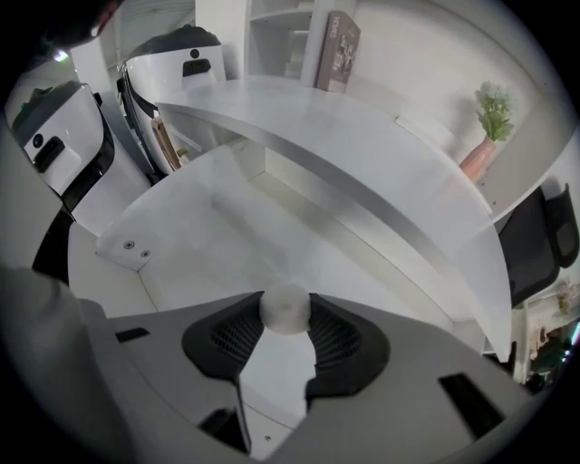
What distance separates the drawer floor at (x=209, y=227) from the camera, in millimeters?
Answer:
194 mm
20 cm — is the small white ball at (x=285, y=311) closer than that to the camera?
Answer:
yes
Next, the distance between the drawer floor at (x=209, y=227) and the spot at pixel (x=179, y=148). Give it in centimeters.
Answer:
34.1 cm
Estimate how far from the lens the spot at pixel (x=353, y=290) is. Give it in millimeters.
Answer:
165 mm
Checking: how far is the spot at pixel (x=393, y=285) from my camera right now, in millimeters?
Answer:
168 mm
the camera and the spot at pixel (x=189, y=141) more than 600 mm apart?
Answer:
no
